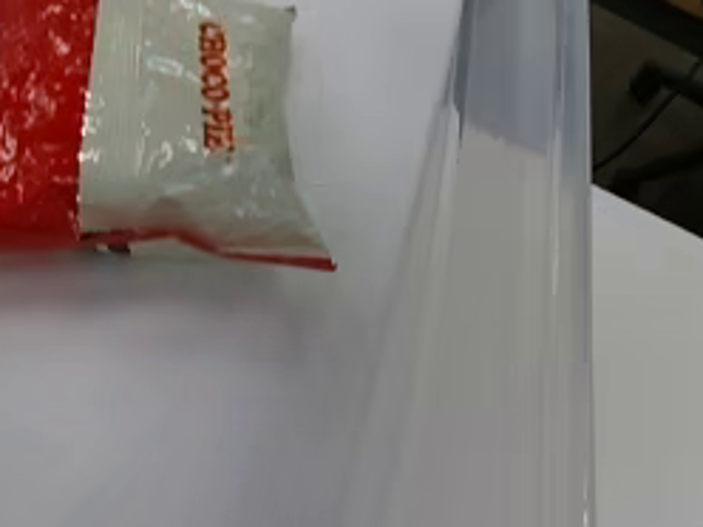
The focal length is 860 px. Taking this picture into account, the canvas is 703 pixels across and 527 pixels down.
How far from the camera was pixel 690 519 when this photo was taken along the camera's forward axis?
0.39 metres

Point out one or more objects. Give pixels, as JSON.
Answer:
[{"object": "flat sealed packet", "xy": [114, 123]}]

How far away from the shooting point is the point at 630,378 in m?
0.43

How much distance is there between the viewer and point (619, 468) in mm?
391

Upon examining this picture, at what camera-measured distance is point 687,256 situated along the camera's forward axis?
0.50m

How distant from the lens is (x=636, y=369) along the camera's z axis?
43.1 cm

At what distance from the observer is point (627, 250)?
486 millimetres

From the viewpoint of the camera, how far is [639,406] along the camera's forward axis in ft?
1.37
